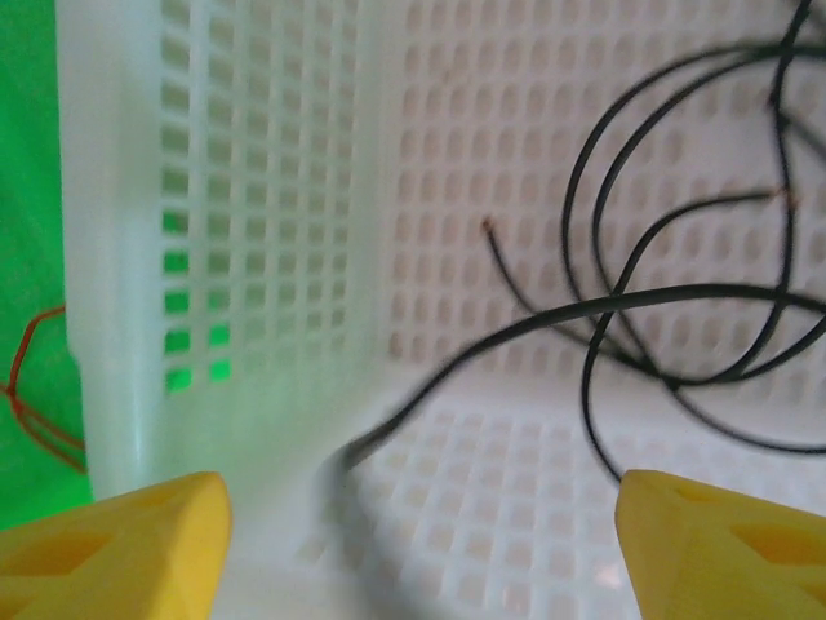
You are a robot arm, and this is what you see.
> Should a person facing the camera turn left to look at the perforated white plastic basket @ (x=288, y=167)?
No
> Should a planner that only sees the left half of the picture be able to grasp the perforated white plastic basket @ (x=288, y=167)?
Yes
